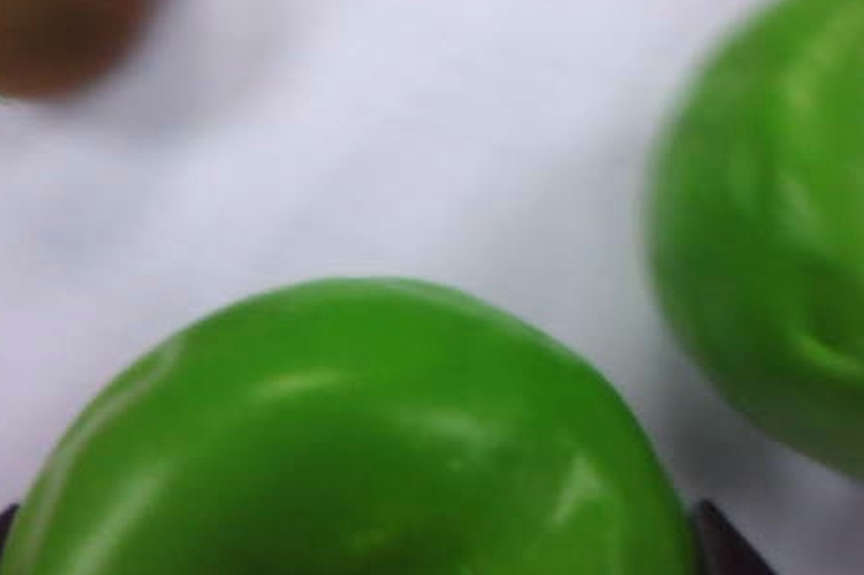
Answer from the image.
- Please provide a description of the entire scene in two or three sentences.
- Two glossy green objects resembling produce rest on a pale, whitish surface, one at the bottom of the view and the other cut off by the right edge. Part of a blurred brown object is visible in the upper left corner. Dark gripper tips appear on either side of the lower green object.
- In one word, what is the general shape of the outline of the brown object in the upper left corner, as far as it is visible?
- Round
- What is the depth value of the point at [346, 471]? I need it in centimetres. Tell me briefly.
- Roughly 8.2 cm.
